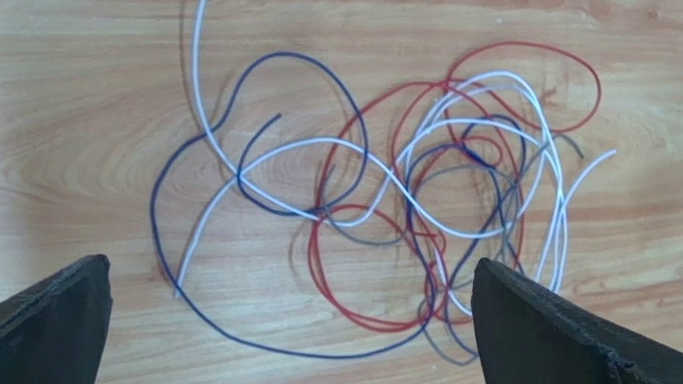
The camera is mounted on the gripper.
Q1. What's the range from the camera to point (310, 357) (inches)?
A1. 13.4 inches

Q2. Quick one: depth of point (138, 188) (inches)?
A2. 12.5 inches

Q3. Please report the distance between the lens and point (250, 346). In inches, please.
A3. 13.7 inches

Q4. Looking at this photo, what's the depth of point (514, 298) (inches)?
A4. 4.9 inches

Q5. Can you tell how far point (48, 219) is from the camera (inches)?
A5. 11.8 inches

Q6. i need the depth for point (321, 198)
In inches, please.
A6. 14.2 inches

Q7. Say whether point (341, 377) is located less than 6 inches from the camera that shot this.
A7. no

